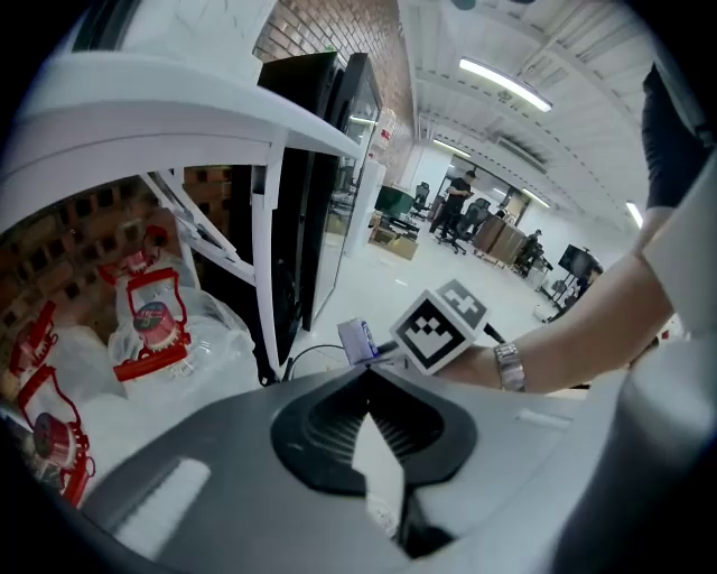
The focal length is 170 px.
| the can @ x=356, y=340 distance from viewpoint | 25.9 centimetres. |
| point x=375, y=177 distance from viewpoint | 118.2 centimetres. |
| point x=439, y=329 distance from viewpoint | 14.3 centimetres. |
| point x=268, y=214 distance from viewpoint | 22.9 centimetres. |
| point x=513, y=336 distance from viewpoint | 144.4 centimetres. |
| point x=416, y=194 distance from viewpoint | 460.2 centimetres. |
